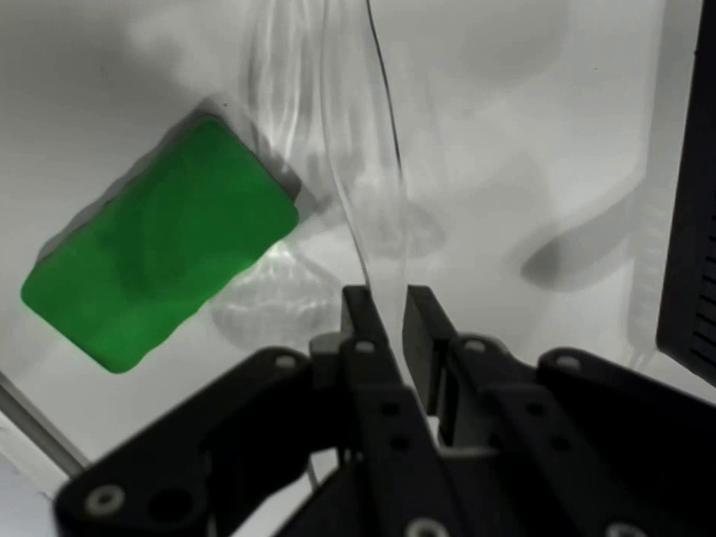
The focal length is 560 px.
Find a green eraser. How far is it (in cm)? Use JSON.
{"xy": [199, 216], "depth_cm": 22.0}
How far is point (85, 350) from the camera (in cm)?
24.0
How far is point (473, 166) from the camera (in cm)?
25.3
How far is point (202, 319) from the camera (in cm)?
25.6
